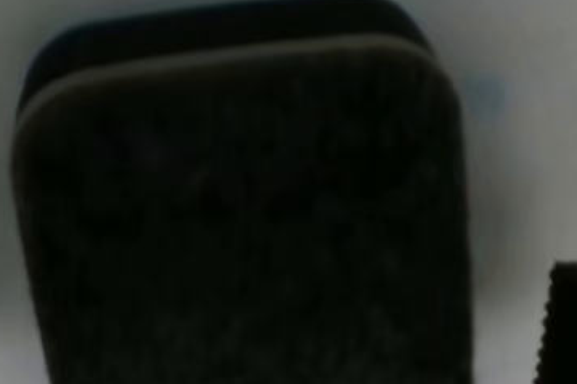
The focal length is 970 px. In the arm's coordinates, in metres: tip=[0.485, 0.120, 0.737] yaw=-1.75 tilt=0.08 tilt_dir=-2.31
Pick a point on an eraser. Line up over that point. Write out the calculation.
Eraser: at (246, 232)
Going straight down, the gripper lands at: (230, 301)
Error right in the picture ≈ 0.001 m
Error up in the picture ≈ 0.016 m
Picture right, in the arm's axes = (cos(yaw), sin(yaw)) = (cos(-1.75), sin(-1.75)) = (-0.178, -0.984)
Picture up, in the arm's axes = (-sin(yaw), cos(yaw)) = (0.984, -0.178)
Move = error right * picture right + error up * picture up = 0.001 * (-0.178, -0.984) + 0.016 * (0.984, -0.178) = (0.016, -0.004) m
New position = tip + move = (0.485, 0.120) + (0.016, -0.004) = (0.501, 0.116) m
Distance to move = sqrt(0.016^2 + (-0.004)^2) = 0.016 m
Already lined up (within 0.02 m)? 0.016 < 0.02, so yes
